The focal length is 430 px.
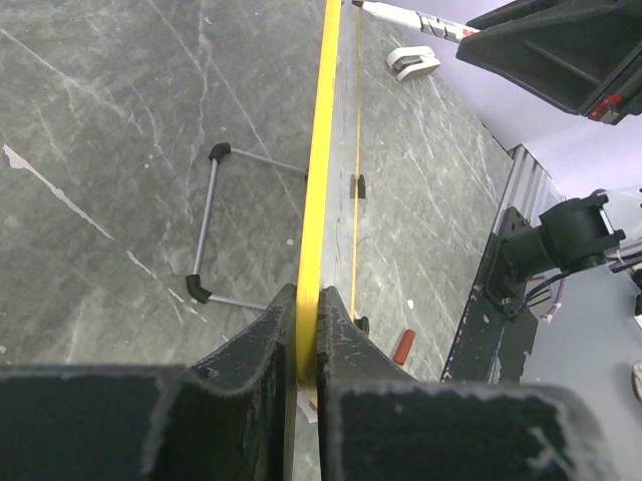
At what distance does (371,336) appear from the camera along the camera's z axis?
17.21 inches

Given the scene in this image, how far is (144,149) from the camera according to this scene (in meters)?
0.372

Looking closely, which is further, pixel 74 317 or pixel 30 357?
pixel 74 317

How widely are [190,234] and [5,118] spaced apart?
156mm

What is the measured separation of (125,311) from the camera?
316 millimetres

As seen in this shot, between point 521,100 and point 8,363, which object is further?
point 521,100

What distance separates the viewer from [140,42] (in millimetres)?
411

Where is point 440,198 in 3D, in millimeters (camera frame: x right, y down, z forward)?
(166, -57, 595)

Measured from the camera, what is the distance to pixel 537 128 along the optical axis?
30.47 inches

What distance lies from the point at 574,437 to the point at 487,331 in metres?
0.552

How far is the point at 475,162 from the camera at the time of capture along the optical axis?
689 millimetres

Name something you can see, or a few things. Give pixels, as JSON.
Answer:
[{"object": "board", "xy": [342, 170]}]

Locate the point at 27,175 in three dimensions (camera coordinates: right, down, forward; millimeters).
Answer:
(-212, -47, 313)

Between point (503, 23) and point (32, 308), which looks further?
point (32, 308)

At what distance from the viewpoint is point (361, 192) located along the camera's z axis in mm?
505

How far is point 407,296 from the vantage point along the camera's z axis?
0.488 metres

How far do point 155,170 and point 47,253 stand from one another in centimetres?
10.9

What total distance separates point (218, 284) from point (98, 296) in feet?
0.298
